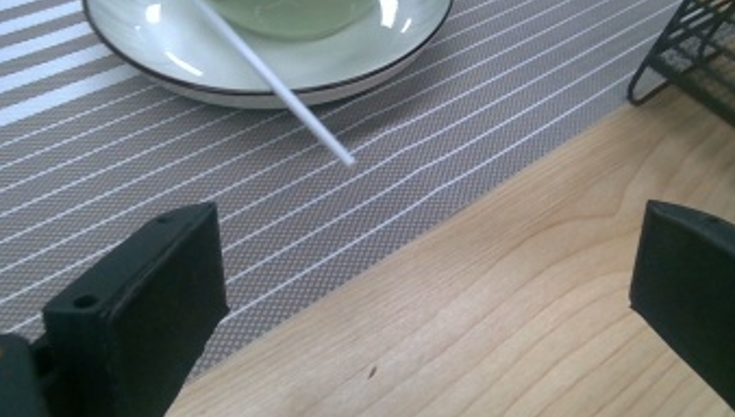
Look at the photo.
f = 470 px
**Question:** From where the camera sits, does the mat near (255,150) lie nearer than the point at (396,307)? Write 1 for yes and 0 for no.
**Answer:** 0

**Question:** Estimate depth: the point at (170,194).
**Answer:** 7.8 inches

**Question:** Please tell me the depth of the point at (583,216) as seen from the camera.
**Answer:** 7.8 inches

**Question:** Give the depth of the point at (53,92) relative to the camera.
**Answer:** 8.9 inches

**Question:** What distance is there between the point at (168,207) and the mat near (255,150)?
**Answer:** 1.7 inches

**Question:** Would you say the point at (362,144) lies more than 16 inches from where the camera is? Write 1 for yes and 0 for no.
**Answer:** 0

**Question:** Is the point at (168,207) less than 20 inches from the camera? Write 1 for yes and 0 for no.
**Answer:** 1

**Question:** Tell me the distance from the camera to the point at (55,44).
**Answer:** 9.7 inches

